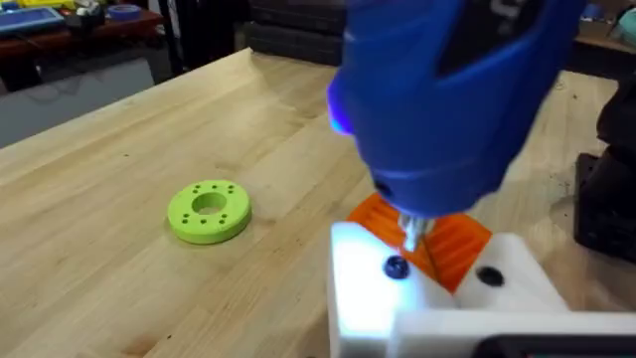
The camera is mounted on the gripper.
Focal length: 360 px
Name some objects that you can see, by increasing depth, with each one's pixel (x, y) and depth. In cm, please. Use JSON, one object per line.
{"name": "black plastic object", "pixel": [605, 193], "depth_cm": 40.6}
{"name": "green plastic ring", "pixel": [216, 211], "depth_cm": 41.1}
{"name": "black plastic object", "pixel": [266, 39], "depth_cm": 81.5}
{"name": "black plastic object", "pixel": [79, 26], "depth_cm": 127.5}

